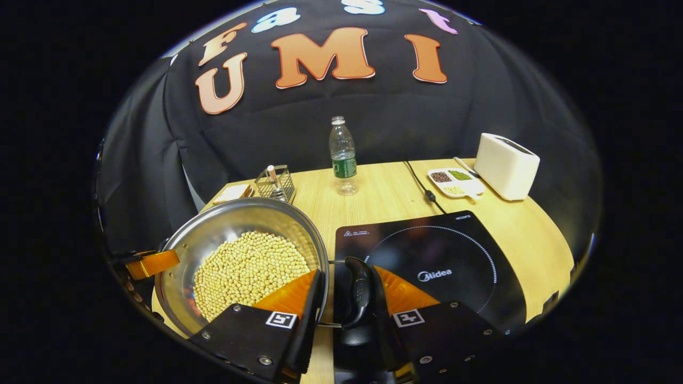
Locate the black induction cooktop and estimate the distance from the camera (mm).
(438,262), 193 millimeters

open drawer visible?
nope

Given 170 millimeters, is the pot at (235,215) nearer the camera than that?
nope

